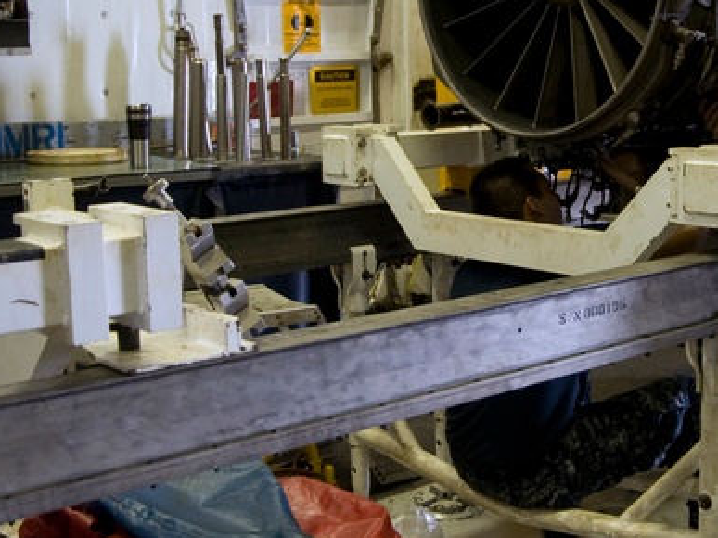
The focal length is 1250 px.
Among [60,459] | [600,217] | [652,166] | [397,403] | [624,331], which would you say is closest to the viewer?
[60,459]

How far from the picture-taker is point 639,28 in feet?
8.08

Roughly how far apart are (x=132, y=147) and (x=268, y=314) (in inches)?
88.2

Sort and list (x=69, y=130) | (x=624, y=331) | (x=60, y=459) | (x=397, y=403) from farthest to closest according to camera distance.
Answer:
(x=69, y=130), (x=624, y=331), (x=397, y=403), (x=60, y=459)

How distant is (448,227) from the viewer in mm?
2689

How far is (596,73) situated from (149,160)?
2.31m

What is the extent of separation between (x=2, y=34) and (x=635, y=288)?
2.87 metres

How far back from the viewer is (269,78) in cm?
531

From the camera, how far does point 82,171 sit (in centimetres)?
418

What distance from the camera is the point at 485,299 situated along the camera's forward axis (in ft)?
6.20

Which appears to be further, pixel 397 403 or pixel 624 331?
pixel 624 331

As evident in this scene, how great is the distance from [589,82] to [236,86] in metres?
2.31

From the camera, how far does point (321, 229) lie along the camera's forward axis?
2883mm

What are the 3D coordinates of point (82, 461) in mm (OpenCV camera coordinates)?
(-323, 226, 1510)

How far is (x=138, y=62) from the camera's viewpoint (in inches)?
197

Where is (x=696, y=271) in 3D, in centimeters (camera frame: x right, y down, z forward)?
(62, 1, 227)

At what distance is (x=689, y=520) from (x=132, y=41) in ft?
9.47

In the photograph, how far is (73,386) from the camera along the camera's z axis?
148 centimetres

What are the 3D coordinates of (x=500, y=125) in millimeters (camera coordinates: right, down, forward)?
(314, -319, 2751)

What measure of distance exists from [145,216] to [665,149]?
156 centimetres

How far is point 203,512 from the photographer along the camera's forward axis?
2.28 meters

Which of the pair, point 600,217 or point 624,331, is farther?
point 600,217

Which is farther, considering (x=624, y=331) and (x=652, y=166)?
(x=652, y=166)
